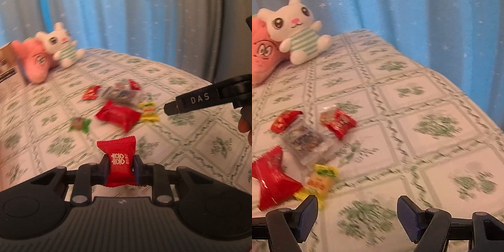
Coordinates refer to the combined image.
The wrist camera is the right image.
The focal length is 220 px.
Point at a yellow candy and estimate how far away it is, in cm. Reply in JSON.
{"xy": [320, 182], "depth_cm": 20.9}
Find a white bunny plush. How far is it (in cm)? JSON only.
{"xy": [296, 30], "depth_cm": 44.4}
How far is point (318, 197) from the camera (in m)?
0.203
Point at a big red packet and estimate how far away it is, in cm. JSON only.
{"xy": [273, 179], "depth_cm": 20.6}
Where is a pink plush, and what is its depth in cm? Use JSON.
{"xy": [261, 53], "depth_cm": 47.6}
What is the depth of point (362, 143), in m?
0.249
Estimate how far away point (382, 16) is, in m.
0.655
